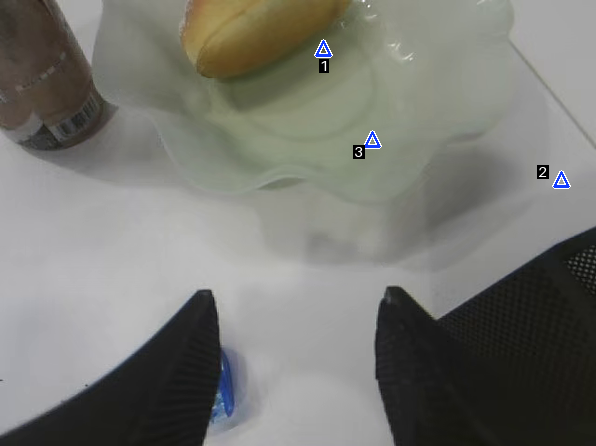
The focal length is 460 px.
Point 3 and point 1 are 3.0 inches apart.
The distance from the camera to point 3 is 10.4 inches.
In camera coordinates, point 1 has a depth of 11.6 inches.
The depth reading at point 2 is 10.2 inches.
